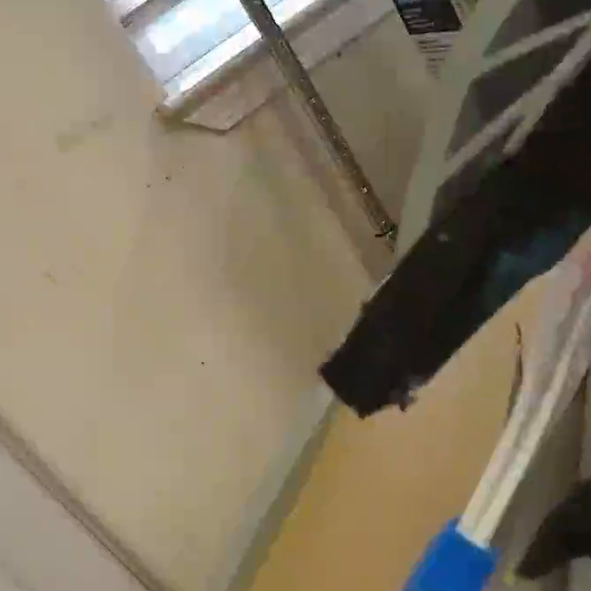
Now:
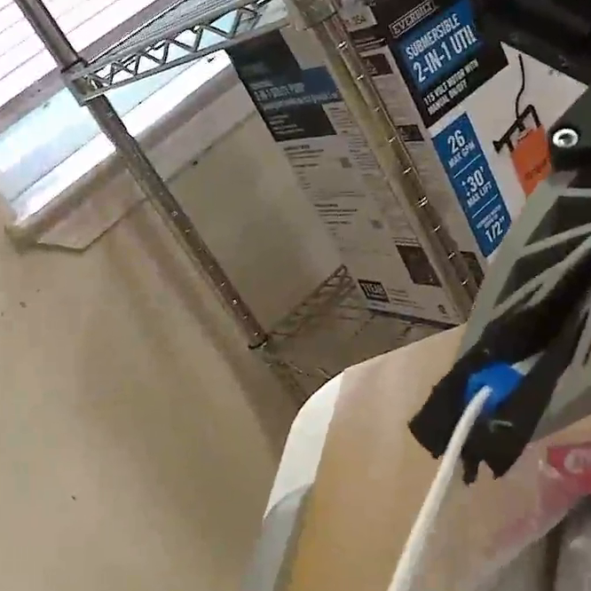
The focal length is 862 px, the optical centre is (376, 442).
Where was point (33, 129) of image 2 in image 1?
[189, 14]
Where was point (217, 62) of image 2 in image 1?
out of view
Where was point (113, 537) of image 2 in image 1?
[235, 403]
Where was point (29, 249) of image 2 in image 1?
[177, 128]
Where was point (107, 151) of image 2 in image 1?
[254, 38]
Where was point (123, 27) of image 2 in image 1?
out of view
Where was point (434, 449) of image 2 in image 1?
moved
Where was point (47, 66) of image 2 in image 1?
out of view
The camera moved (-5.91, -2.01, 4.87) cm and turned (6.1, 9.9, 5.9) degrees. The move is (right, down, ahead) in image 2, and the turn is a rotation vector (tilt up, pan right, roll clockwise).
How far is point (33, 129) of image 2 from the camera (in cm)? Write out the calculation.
In image 1: (189, 14)
Lens distortion: too large to triangulate
Depth by eye: about 97.8 cm
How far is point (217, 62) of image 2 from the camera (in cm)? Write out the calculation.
In image 1: out of view, so can't triangulate
Depth by eye: about 100.7 cm
